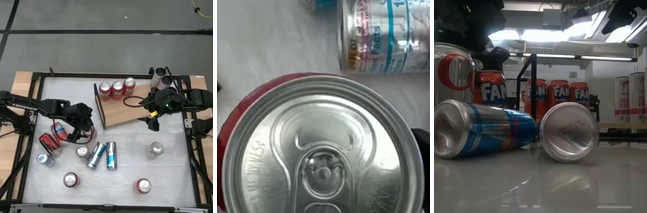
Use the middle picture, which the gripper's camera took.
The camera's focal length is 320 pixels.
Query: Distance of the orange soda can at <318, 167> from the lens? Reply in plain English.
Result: Looking through the camera, the orange soda can at <318, 167> is about 8.9 cm away.
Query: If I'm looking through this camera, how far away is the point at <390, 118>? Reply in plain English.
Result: The range from the camera to the point at <390, 118> is 9.4 cm.
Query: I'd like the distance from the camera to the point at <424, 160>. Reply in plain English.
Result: The distance from the camera to the point at <424, 160> is 9.7 cm.
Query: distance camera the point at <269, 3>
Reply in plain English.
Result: The camera sees the point at <269, 3> at a depth of 23.0 cm.
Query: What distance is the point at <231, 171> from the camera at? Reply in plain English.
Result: The point at <231, 171> has a depth from the camera of 8.4 cm.
